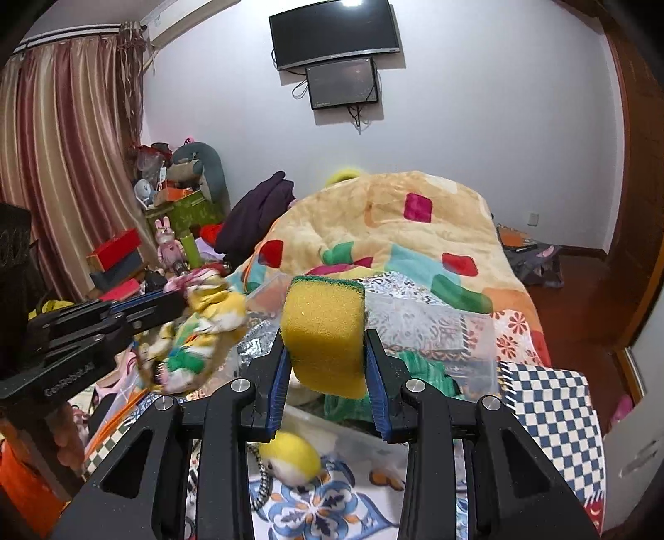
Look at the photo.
Along the viewing direction, how far away is the yellow fuzzy ball at (290, 457)? Give it in cm. Tell me briefly.
14.7 centimeters from the camera.

In terms of depth, which comes first from the camera: the yellow sponge at (324, 332) or the green knit cloth at (419, 369)? Tell me briefly.
Should be the yellow sponge.

the depth at the bin at (436, 327)? Give it in cm. Tell me briefly.
31.1 centimeters, roughly.

Depth to the spot at pixel (487, 125), please. Give it in cm. Tell me briefly.
Roughly 108.6 centimeters.

